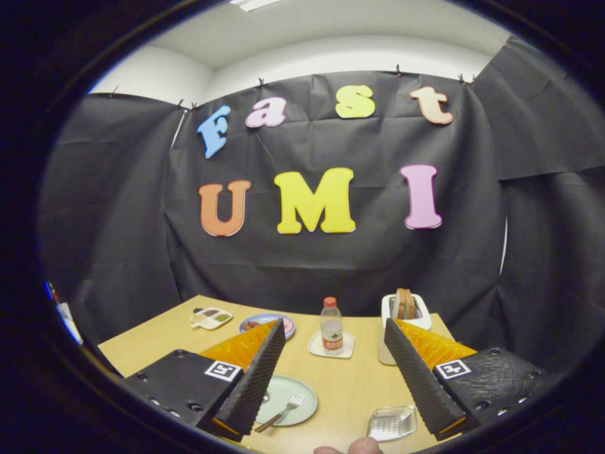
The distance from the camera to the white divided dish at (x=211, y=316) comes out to 0.692 m.
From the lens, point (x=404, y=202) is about 0.732 m away.
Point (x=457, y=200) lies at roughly 0.654 m from the camera.
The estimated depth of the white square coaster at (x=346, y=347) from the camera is 0.495 m.
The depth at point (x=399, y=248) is 0.740 m.
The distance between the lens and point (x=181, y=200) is 1.048 m.
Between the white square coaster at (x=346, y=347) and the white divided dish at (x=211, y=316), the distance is 0.542 m.
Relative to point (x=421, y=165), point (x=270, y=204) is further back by 0.218 m.
